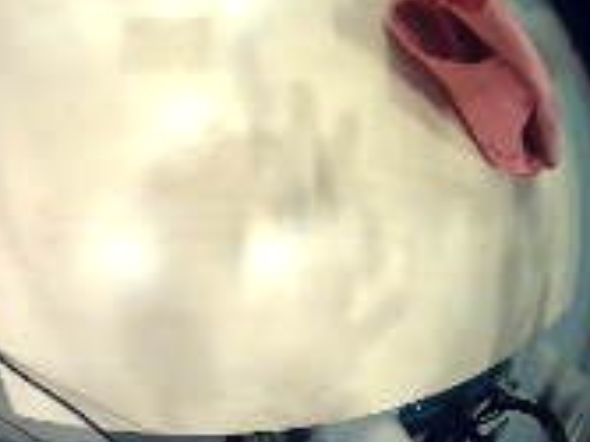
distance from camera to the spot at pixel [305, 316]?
22.2 cm
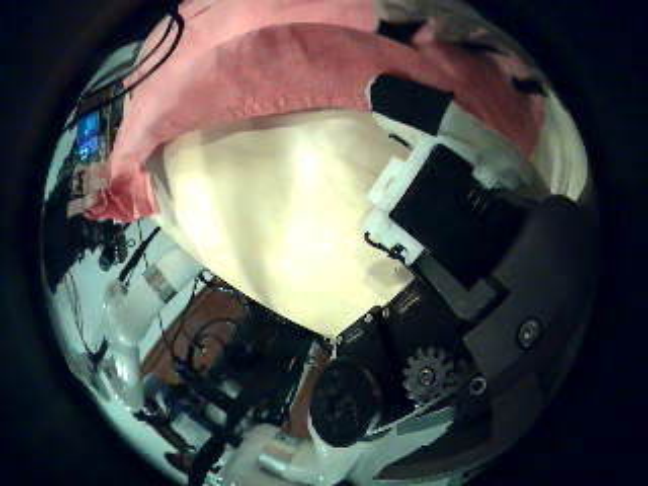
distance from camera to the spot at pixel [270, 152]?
8.8 cm
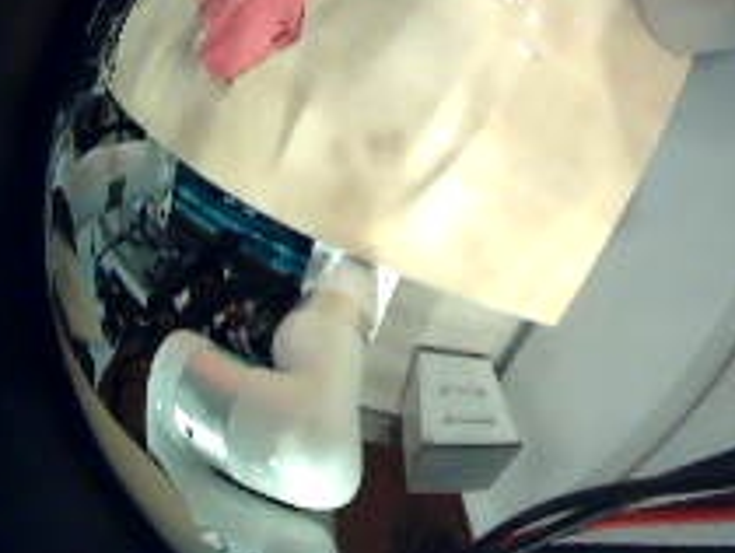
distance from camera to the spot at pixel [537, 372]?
97.5 cm
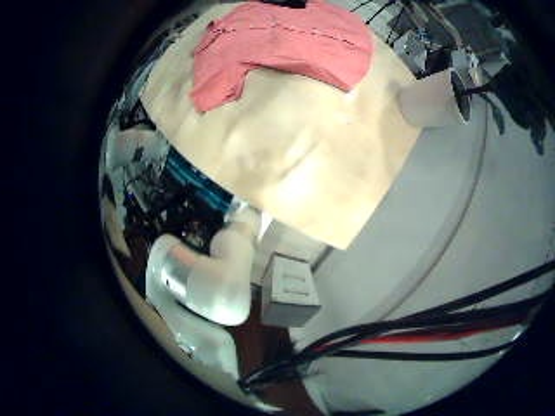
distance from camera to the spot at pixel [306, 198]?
37.3 cm
